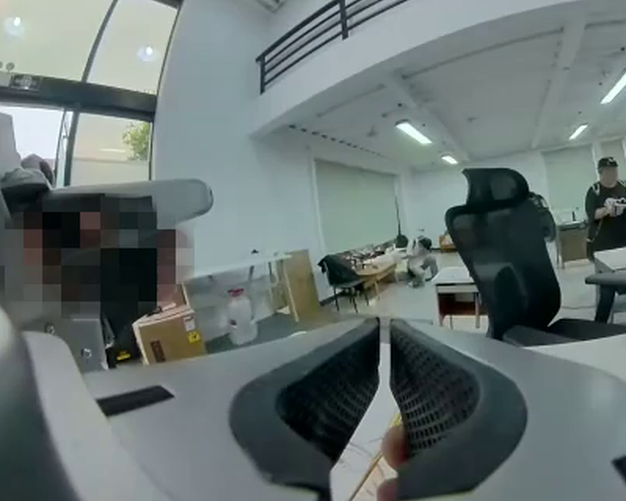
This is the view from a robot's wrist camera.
Find the distance between the spot at (278, 44) and the camera. Answer in m.
2.51
Could you check which is nearer to the camera, the spot at (339, 11) or the spot at (286, 302)?
spot at (339, 11)
Give the 3D distance separating the spot at (399, 171) and the spot at (267, 121). Answer in m.
3.76
